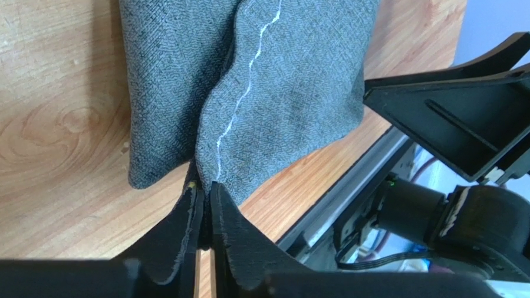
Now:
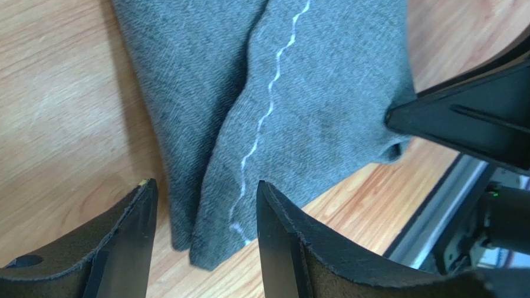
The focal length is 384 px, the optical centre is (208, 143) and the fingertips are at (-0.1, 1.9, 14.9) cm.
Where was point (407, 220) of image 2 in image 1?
[321, 194]
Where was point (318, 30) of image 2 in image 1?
[301, 8]
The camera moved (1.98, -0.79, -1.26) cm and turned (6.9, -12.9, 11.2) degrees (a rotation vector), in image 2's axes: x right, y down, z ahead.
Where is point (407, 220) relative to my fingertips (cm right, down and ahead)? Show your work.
In image 1: (321, 194)
Lens distortion: small
Corrected for the turn = (321, 194) rotated by (-6.9, 12.9, -11.2) degrees = (441, 215)
Shift in x = 441 - 407 = 34 px
Pixels from centre = 441 - 208 = 233 px
Depth = (focal length · move right - pixels from centre · move ahead) / shift = (384 · 1.98 - 233 · (-1.26)) / 34 = (760.32 - (-293.58)) / 34 = 1053.9 / 34 = 31.0 cm
Right of the camera = (x - centre x) · depth / focal length = (407 - 208) · 31.0 / 384 = 16.1 cm
Down from the camera = (y - centre y) · depth / focal length = (220 - 143) · 31.0 / 384 = 6.2 cm
From the fingertips = (right, down, depth) - fingertips = (16.1, 6.2, 31.0) - (-0.1, 1.9, 14.9) = (16.2, 4.3, 16.1) cm
Would the fingertips close on that exact spot? no
